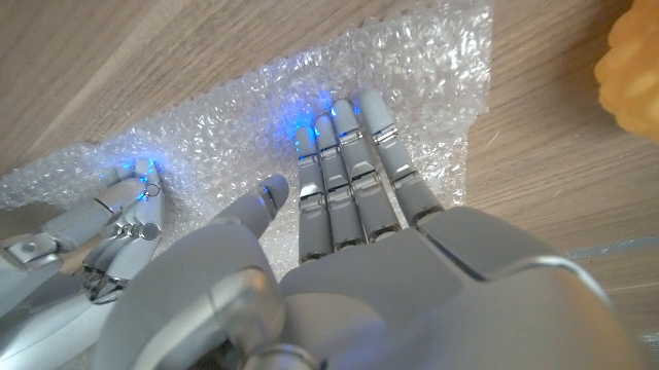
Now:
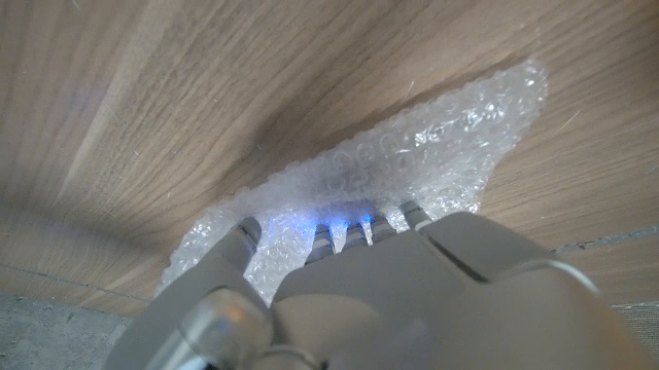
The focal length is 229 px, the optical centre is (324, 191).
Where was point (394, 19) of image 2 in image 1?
out of view
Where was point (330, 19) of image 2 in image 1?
out of view
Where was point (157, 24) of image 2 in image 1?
out of view
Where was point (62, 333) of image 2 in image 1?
out of view
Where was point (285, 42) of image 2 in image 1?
out of view
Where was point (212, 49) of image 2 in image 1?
out of view
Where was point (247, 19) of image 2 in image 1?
out of view
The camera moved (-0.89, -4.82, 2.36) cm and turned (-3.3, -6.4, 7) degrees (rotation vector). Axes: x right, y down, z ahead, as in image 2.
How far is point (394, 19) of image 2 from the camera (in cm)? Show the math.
Match in image 1: out of view, so can't triangulate
Depth by eye ~ 8.9 cm
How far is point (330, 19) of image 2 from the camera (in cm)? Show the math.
Match in image 1: out of view, so can't triangulate
Depth by eye ~ 9.1 cm
